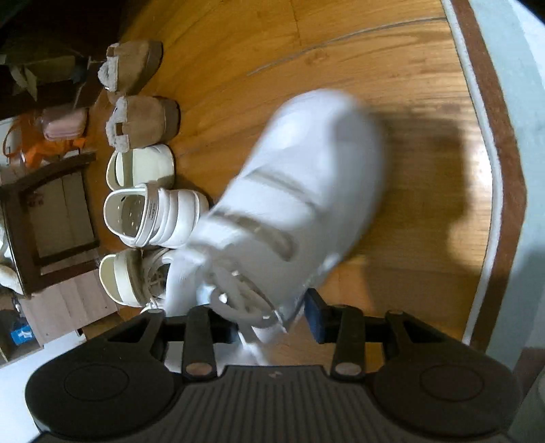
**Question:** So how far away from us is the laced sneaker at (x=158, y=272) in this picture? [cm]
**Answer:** approx. 36.0 cm

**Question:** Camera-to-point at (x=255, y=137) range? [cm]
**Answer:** approx. 25.1 cm

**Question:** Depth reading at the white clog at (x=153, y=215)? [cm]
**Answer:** approx. 28.3 cm

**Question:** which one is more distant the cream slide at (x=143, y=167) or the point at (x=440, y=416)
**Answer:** the cream slide at (x=143, y=167)

